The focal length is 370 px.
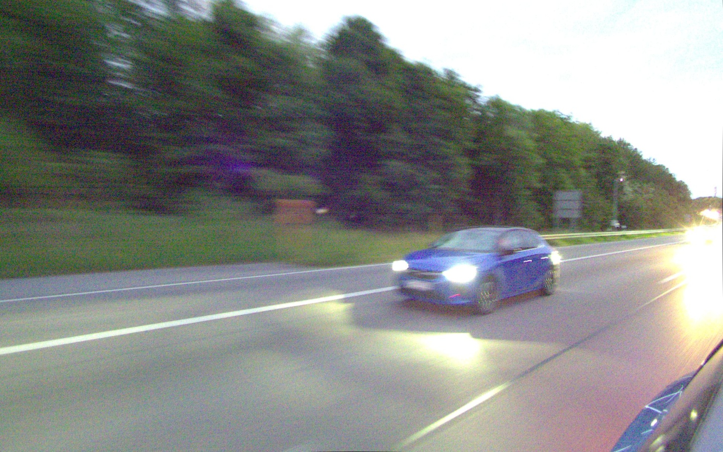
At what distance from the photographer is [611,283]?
30.0ft

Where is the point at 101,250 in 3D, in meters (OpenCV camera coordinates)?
(-8.08, 0.88, 11.81)

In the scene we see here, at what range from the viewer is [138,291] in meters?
7.92

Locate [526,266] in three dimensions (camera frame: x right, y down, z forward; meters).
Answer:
(3.18, 0.82, 6.99)

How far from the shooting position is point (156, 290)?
8.04m

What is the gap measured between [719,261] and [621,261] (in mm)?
3877

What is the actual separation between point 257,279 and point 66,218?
8612mm

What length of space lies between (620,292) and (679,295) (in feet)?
3.38

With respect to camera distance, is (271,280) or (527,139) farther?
(527,139)

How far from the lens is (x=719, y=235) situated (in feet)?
91.6

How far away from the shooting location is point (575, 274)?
10733 millimetres

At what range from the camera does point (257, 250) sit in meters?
13.9

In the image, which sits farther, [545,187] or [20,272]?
[545,187]

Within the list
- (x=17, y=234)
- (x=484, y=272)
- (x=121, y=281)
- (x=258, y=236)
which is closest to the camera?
(x=484, y=272)

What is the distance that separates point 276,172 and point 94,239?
11.3 m

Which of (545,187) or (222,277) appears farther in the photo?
(545,187)

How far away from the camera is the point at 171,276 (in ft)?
32.7

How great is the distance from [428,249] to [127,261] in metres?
9.23

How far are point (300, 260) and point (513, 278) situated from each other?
756 cm

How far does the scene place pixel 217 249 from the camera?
13284mm

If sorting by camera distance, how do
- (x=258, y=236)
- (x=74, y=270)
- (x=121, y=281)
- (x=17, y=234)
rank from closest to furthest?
(x=121, y=281)
(x=74, y=270)
(x=17, y=234)
(x=258, y=236)

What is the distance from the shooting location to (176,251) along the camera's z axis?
12639 mm

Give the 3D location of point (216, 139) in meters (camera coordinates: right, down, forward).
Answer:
(-8.57, -4.83, 22.92)
